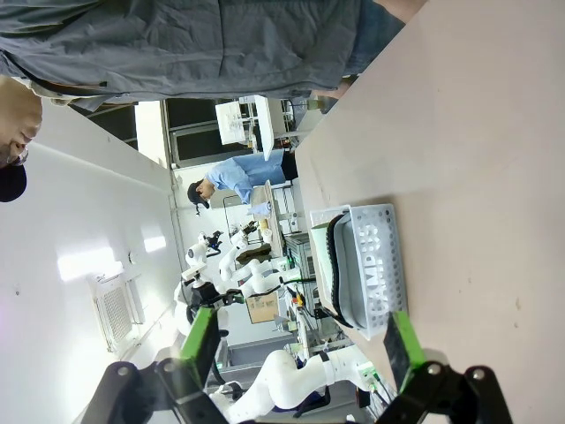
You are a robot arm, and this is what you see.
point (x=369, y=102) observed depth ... 473 millimetres
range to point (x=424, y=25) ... 283 millimetres
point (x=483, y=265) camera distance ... 274 millimetres
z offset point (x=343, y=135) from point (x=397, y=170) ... 193 millimetres
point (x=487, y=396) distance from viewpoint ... 72 millimetres
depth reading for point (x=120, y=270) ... 2828 millimetres
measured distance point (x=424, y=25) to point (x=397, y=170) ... 207 millimetres
